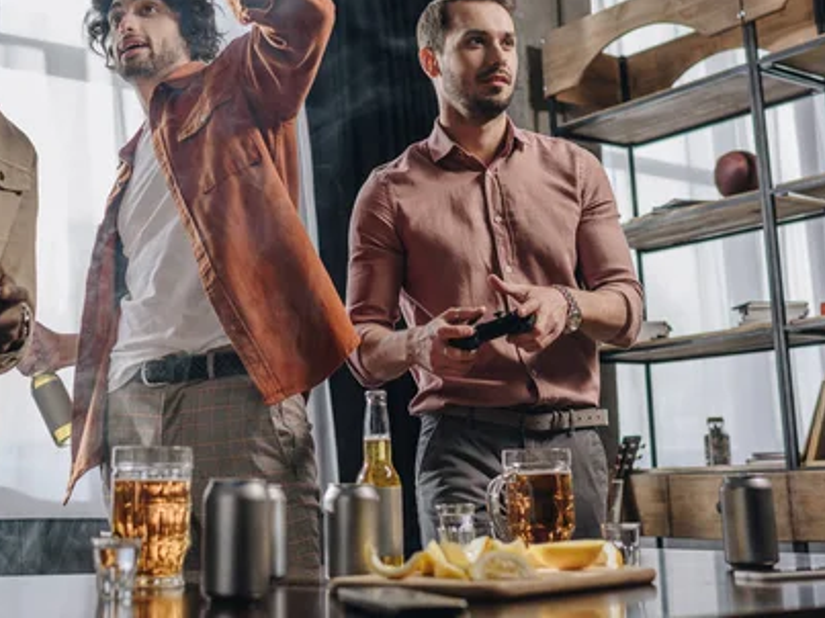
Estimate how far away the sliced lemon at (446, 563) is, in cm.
90.8
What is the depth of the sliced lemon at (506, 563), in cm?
90.6
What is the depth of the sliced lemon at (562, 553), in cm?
101.5
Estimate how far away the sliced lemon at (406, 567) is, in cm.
93.3
